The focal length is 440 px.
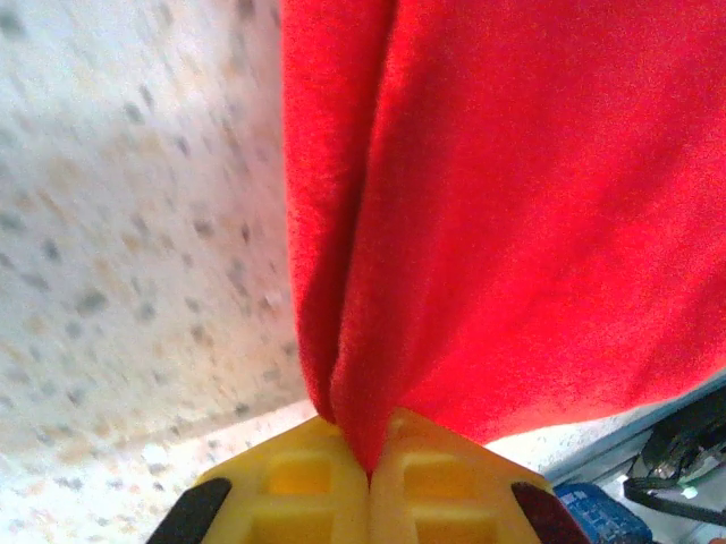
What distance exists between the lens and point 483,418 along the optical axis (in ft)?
0.393

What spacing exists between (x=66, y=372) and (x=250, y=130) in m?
0.049

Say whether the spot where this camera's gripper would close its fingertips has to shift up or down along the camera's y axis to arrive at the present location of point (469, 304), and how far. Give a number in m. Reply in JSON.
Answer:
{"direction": "up", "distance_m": 0.027}

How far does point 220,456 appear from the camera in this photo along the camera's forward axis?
9.8cm

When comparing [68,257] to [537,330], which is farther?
[537,330]

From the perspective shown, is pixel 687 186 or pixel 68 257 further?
pixel 687 186

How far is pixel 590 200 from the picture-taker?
0.096 m

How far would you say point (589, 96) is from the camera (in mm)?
81

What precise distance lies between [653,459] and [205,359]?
0.907 feet

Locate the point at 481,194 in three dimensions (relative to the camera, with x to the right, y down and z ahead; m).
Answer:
(0.022, -0.014, 0.082)

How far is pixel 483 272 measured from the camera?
9.3cm

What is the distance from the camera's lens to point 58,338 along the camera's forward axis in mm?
68

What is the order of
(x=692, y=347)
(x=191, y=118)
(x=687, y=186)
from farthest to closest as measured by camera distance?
1. (x=692, y=347)
2. (x=687, y=186)
3. (x=191, y=118)

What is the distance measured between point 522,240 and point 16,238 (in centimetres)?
8.8

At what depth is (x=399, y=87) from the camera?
0.211 feet

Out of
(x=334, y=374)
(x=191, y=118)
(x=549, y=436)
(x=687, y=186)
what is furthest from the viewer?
(x=549, y=436)

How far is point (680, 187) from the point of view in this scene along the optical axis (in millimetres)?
107

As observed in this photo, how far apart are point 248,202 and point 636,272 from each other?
10.3 cm

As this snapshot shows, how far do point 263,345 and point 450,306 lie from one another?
3.9cm

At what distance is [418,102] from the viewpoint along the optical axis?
0.066 meters

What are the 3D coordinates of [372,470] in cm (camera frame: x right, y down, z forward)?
(0.1, 3.0, 6.6)

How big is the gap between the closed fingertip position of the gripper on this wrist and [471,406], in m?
0.035

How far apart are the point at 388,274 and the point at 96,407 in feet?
0.186

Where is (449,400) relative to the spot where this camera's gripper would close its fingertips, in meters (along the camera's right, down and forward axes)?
(0.020, -0.002, 0.017)

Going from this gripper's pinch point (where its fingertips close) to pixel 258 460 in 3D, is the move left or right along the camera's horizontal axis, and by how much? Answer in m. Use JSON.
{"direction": "left", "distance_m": 0.018}

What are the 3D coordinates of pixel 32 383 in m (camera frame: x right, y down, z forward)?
(-0.053, 0.018, 0.070)

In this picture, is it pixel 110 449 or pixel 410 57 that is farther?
pixel 110 449
